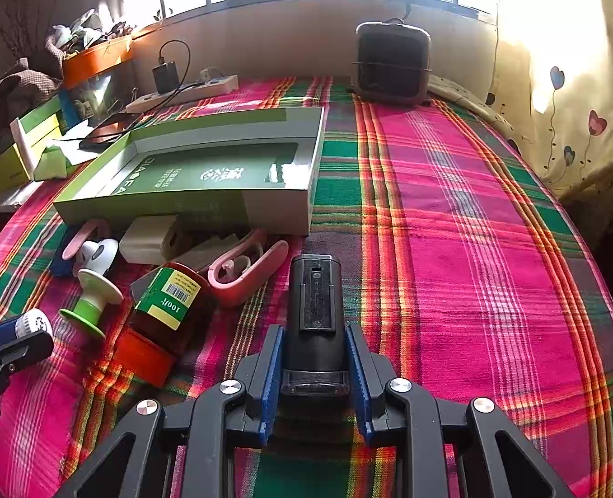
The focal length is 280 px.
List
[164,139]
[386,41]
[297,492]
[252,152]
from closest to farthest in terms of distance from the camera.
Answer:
[297,492] < [252,152] < [164,139] < [386,41]

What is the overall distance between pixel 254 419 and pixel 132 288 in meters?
0.116

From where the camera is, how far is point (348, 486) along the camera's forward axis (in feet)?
0.255

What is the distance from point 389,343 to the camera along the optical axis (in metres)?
0.120

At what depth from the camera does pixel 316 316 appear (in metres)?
0.113

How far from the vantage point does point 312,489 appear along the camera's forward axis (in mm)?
77

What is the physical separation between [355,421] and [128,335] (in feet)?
0.339

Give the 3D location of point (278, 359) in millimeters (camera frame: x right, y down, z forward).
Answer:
(-10, 41, 97)

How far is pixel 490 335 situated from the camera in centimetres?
11.8

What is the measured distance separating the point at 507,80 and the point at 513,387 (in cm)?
58.3

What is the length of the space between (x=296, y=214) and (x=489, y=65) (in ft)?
1.840

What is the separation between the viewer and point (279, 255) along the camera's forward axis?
15.1cm

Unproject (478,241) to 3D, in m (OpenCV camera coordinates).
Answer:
(0.117, -0.006, 0.164)

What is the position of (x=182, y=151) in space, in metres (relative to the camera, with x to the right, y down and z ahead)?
(-0.137, -0.109, 0.275)

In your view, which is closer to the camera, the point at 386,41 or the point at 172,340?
the point at 172,340

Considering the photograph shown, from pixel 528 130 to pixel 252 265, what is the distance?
549 mm

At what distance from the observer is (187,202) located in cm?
16.2

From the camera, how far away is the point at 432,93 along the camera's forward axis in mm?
433

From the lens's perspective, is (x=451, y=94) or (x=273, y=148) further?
(x=451, y=94)

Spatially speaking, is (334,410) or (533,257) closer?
(334,410)

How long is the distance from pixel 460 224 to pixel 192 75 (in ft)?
2.282

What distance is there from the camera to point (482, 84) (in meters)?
0.424

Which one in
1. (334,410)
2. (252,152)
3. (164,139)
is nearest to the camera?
(334,410)
